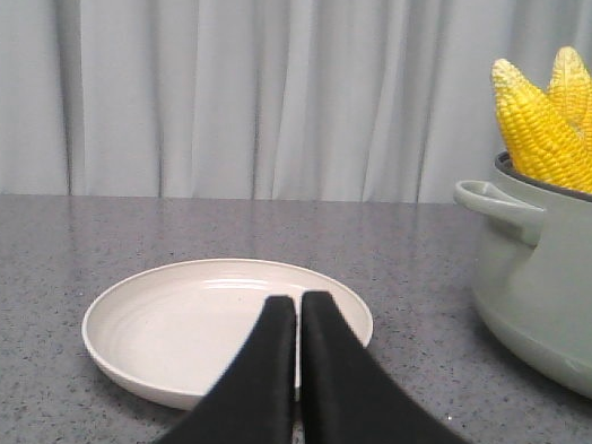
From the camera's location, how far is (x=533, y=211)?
0.348 meters

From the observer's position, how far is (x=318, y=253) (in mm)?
605

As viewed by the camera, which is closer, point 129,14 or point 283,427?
point 283,427

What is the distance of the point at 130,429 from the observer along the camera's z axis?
322mm

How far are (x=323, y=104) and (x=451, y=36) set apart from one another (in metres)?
0.198

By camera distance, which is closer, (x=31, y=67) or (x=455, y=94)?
(x=31, y=67)

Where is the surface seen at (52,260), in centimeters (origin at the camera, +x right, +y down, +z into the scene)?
(-23.7, 3.7, 55.3)

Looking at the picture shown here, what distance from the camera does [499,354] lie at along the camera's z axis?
42.2 cm

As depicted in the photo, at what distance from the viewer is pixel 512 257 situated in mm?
375

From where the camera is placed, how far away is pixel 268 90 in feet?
2.538

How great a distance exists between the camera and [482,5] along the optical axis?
748mm

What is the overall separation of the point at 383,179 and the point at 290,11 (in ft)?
0.878

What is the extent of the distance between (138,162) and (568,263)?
23.04 inches

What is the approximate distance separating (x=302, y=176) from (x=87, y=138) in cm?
29.6

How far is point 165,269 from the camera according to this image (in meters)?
0.472

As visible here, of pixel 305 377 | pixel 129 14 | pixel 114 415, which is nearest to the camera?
pixel 305 377

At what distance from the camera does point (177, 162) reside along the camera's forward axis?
78.4 cm

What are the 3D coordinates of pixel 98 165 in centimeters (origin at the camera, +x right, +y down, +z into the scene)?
(-26.8, -7.7, 76.3)

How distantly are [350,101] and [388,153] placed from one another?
91mm

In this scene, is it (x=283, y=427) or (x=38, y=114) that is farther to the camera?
(x=38, y=114)

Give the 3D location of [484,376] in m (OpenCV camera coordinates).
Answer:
(0.128, 0.105, 0.392)

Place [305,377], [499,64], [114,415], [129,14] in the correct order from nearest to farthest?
[305,377], [114,415], [499,64], [129,14]

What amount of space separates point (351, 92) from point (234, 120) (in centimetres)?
17.0
